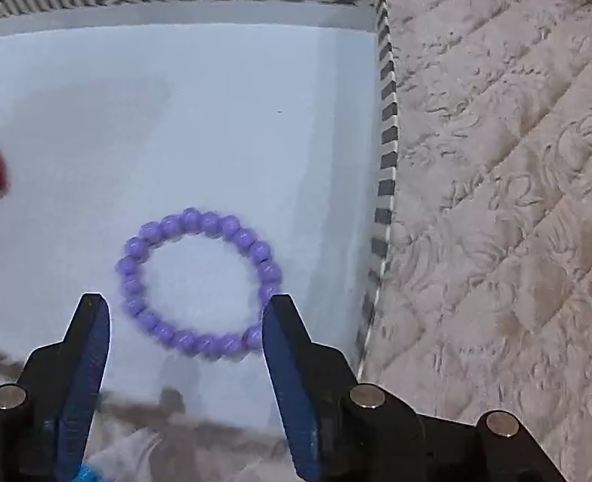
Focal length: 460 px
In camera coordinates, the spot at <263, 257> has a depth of 18.7 cm.
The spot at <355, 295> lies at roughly 18.1 cm from the camera.
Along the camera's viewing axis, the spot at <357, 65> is 24.0 cm out.
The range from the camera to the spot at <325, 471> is 7.4 cm.
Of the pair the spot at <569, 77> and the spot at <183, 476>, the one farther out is the spot at <569, 77>.
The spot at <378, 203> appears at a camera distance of 17.8 cm.
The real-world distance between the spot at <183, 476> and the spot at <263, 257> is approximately 9.2 cm.
